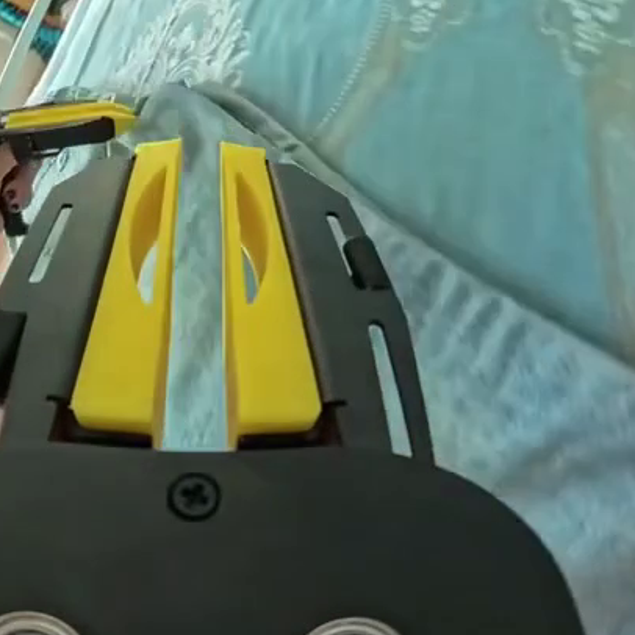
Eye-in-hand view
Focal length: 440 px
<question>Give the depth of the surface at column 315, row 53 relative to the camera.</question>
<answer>Approximately 32.5 cm.</answer>
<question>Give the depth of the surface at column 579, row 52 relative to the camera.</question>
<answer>Approximately 20.5 cm.</answer>
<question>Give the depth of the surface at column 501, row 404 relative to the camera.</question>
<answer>Approximately 21.8 cm.</answer>
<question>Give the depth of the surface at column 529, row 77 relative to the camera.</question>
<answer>Approximately 22.4 cm.</answer>
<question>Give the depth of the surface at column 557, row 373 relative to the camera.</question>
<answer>Approximately 20.8 cm.</answer>
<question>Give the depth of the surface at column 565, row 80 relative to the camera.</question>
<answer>Approximately 21.2 cm.</answer>
